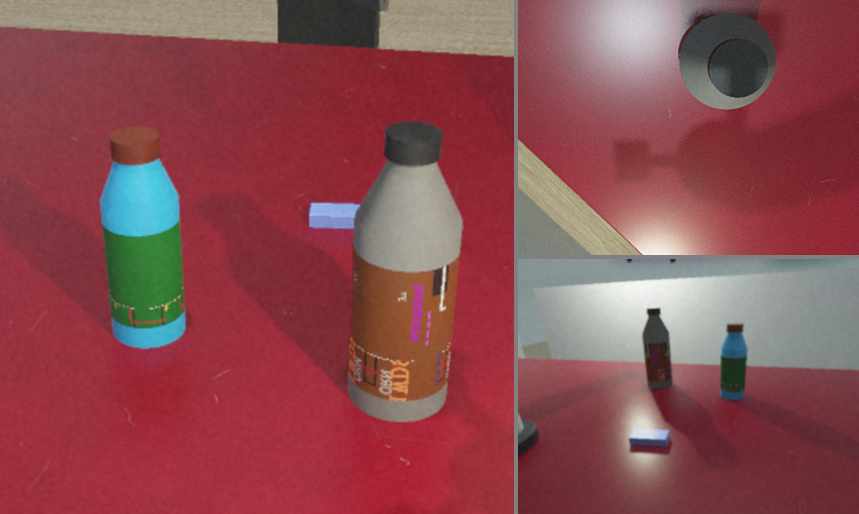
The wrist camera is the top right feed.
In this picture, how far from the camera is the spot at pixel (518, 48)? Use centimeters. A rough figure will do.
40
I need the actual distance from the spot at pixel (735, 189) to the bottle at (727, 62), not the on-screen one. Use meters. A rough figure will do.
0.21
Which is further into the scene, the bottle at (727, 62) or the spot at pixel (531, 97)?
spot at pixel (531, 97)
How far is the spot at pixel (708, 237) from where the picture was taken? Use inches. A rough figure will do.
17
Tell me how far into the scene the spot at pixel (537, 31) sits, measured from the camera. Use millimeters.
402
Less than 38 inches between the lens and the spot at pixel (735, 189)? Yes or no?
yes
